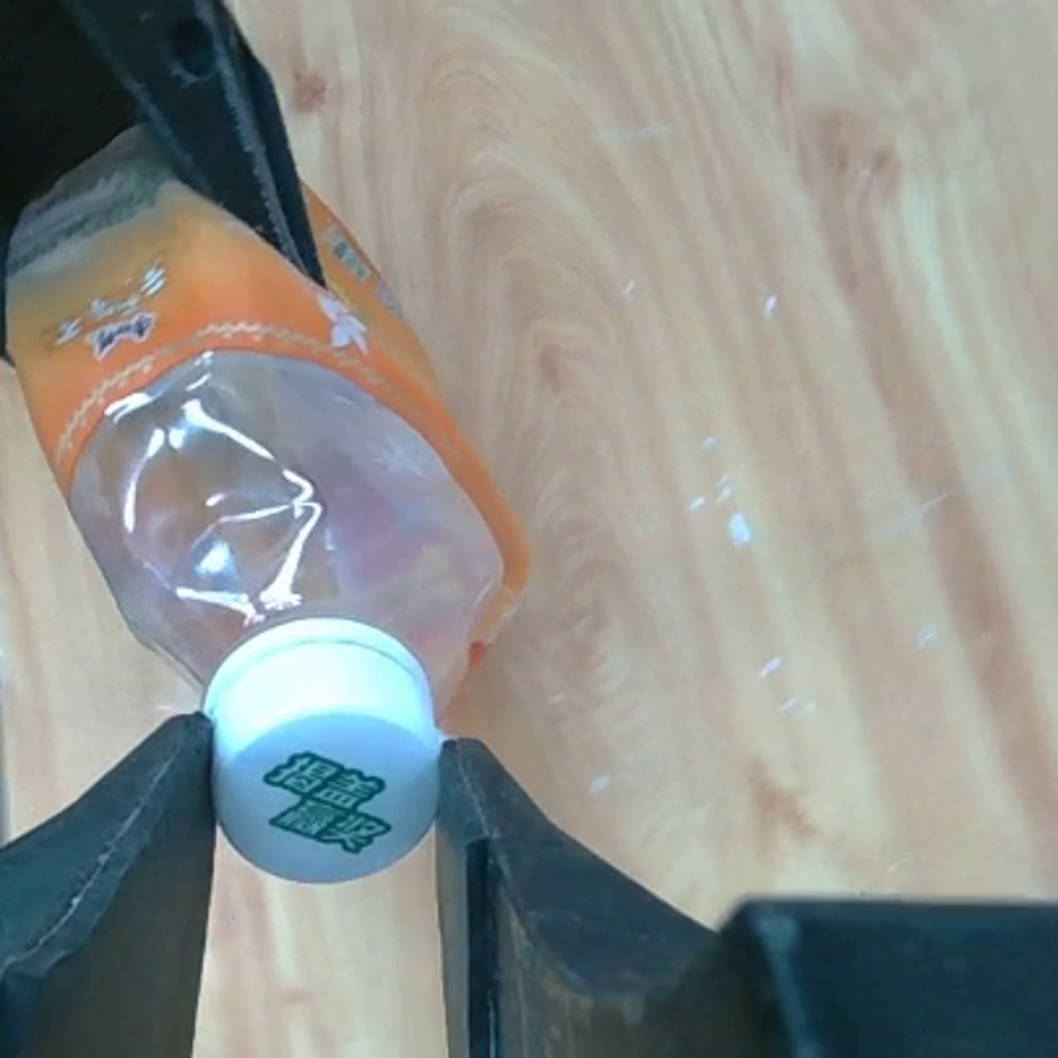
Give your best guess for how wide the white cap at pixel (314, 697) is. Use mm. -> 27
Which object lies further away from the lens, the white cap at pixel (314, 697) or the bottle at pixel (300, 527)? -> bottle
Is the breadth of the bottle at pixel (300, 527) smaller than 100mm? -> Yep
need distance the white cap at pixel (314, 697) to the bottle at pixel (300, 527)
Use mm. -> 32
